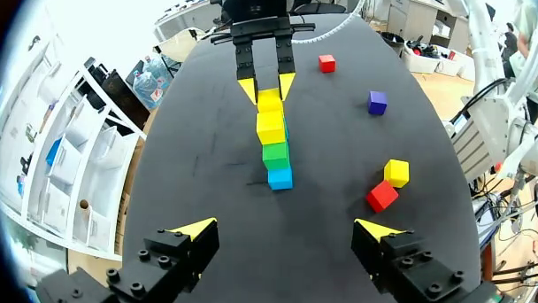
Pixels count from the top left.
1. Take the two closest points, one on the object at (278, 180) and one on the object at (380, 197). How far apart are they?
about 10 centimeters
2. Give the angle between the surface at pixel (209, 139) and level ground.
about 0°
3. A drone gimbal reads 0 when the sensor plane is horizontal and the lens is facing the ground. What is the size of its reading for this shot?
about 33°
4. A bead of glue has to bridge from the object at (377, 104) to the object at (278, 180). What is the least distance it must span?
about 18 centimeters
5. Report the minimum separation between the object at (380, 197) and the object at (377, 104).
about 14 centimeters
